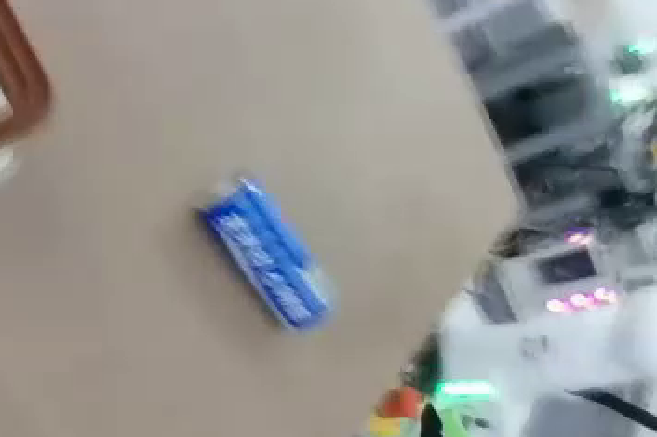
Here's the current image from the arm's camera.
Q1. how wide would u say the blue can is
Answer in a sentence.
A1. The blue can is approximately 0.054 m in width.

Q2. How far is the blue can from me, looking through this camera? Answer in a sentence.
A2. The blue can lies at roughly 0.547 m from the camera.

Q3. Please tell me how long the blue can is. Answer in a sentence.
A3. The longest measurement of the blue can is around 0.134 m.

